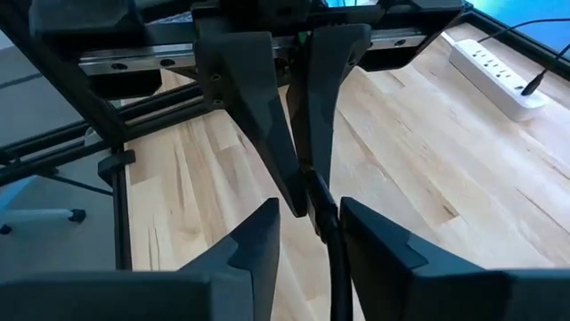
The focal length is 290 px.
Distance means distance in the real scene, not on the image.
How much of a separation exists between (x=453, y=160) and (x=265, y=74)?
0.381m

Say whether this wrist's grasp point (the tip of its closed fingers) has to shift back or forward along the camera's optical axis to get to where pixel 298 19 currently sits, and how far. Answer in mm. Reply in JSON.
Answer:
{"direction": "forward", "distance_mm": 22}

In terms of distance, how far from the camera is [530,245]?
329mm

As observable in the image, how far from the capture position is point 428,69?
1.736ft

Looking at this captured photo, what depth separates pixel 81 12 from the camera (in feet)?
0.338

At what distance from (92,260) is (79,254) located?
77mm

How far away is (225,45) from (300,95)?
0.130ft

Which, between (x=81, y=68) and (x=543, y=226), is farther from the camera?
(x=543, y=226)

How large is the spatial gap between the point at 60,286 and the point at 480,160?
0.476 metres

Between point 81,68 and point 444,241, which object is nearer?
point 81,68

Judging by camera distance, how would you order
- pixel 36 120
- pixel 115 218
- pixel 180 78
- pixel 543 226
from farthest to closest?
1. pixel 36 120
2. pixel 180 78
3. pixel 115 218
4. pixel 543 226

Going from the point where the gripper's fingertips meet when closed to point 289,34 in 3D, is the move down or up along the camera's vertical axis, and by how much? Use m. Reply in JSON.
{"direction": "up", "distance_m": 0.078}

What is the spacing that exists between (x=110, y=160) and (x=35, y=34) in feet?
1.385

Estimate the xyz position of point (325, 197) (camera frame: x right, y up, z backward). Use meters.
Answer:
(0.015, -0.014, -0.109)

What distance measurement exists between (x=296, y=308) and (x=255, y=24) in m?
0.293

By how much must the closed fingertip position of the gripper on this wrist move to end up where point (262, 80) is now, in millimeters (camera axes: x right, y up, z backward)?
(-20, 52, -10)

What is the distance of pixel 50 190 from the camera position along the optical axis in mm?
1495

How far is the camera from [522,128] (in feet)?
1.407

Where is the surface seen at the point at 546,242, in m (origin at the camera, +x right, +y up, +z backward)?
(0.300, -0.093, -0.330)

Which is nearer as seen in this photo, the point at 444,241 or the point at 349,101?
the point at 444,241

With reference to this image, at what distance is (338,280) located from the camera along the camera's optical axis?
87mm

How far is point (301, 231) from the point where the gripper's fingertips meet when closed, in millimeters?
270

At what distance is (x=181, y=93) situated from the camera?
533mm

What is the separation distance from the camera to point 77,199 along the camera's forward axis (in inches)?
56.74

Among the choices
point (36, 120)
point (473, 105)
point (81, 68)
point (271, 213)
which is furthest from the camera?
point (36, 120)

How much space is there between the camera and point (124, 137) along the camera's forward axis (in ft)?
1.614

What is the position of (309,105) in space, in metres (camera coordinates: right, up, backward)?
(0.010, 0.024, -0.125)
